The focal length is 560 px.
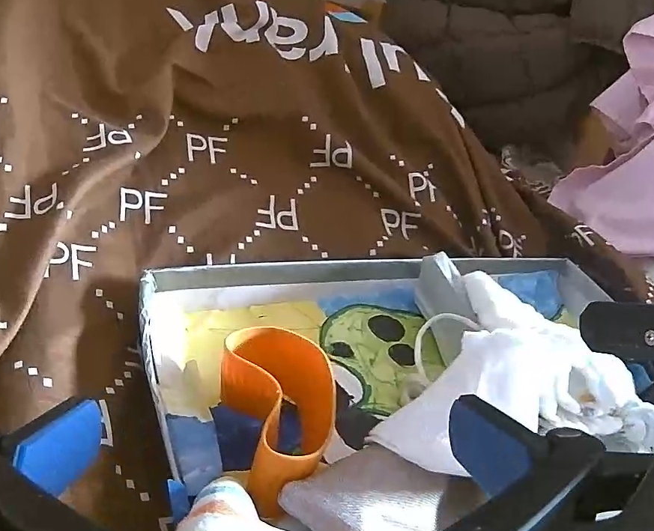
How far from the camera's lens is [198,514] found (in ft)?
0.524

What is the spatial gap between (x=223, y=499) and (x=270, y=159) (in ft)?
0.980

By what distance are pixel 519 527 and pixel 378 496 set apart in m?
0.152

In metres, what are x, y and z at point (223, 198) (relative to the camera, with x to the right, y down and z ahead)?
(-0.073, -0.047, 0.390)

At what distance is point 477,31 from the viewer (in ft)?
2.161

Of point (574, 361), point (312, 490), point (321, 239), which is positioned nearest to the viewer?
point (312, 490)

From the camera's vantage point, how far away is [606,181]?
0.500 metres

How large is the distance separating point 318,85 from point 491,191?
7.17 inches

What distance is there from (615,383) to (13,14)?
0.492 m

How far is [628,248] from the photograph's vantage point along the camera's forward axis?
0.465m

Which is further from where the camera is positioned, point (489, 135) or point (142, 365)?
point (489, 135)

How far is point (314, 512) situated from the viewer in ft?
0.640

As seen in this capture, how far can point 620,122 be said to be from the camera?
1.810 ft

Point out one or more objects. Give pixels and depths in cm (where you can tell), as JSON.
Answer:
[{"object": "striped roll", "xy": [225, 514], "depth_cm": 15.9}, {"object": "white cloth", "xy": [532, 365], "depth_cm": 24.3}, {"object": "silvery woven pouch", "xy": [367, 499], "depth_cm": 20.4}, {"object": "orange band", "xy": [277, 410]}, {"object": "shallow grey box", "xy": [150, 320], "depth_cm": 28.0}]

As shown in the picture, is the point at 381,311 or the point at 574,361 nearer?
the point at 574,361

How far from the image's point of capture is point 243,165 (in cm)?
41.2

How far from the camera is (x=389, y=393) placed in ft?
1.080

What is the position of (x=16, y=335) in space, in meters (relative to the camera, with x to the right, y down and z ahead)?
(-0.145, 0.033, 0.232)
